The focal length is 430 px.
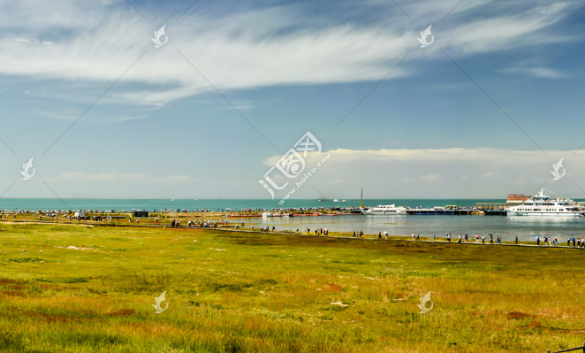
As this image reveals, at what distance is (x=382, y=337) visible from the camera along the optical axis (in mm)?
25864

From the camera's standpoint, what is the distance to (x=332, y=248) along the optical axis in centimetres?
7747

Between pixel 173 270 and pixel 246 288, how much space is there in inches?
443

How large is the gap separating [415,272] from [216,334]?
35.8m

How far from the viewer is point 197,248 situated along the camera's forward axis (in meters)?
71.4

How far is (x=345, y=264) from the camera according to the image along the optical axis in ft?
190

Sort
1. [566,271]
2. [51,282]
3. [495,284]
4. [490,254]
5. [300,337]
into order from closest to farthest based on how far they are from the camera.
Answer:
[300,337], [51,282], [495,284], [566,271], [490,254]

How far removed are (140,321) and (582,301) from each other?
3551 centimetres

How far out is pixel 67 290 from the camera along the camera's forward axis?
3189 centimetres

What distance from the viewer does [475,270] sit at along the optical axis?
179 feet

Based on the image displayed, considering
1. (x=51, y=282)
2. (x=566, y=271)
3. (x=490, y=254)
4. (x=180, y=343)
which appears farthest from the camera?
(x=490, y=254)

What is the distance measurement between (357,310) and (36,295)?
22267 millimetres

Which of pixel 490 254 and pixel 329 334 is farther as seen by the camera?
pixel 490 254

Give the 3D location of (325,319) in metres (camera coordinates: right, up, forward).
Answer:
(2.30, -9.90, 29.90)

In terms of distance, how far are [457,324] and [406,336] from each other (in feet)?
18.6

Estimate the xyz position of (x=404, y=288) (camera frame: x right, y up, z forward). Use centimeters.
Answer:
(1088, -1094, 4201)

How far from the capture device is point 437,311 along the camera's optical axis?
33.5 m

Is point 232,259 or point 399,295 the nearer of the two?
point 399,295

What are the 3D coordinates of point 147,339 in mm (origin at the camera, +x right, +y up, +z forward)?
(-6446, -7231, 19276)

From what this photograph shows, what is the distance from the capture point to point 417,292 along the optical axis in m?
40.9

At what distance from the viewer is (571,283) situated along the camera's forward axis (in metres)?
44.9

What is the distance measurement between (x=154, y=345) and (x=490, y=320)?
23.8m

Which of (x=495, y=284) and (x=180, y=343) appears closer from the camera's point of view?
(x=180, y=343)
